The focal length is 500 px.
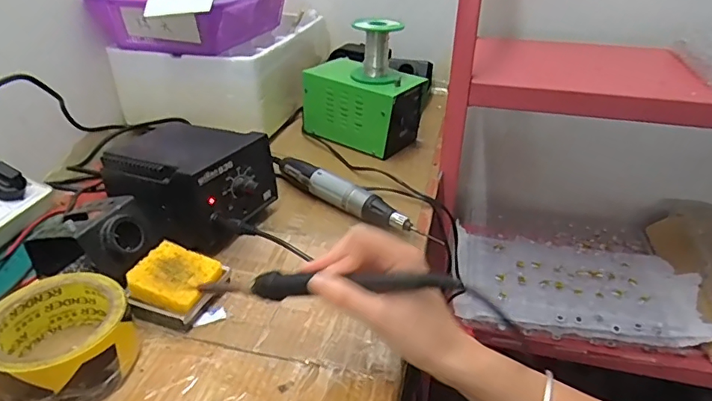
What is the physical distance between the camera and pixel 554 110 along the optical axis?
597mm

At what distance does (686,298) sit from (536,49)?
44.0cm

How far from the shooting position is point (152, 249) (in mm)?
445

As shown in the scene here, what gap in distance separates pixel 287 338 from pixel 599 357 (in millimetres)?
520

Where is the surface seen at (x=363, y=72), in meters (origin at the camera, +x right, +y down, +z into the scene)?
(0.010, -0.175, 0.686)

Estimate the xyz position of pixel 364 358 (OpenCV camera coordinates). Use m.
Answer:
(0.007, 0.124, 0.392)

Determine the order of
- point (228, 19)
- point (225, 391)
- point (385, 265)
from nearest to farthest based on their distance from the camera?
point (385, 265) → point (225, 391) → point (228, 19)

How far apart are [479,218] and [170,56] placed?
61.0cm

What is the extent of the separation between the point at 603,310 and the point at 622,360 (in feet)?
0.233

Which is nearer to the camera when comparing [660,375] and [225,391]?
[225,391]

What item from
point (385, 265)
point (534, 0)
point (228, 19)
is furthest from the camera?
point (534, 0)

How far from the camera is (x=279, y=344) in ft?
1.328

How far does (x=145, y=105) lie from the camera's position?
72.7 cm

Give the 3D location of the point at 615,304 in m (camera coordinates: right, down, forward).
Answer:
(0.386, 0.155, 0.745)

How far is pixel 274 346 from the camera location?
1.321 ft

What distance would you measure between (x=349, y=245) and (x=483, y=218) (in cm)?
67.6

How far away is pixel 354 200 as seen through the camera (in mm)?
558

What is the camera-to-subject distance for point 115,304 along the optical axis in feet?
1.223

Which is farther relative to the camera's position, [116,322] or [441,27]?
[441,27]

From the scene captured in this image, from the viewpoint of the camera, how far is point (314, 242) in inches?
20.40

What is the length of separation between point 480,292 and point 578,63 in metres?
0.368

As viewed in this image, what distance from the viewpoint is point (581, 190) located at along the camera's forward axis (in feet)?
3.195

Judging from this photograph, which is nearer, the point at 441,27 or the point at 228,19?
the point at 228,19
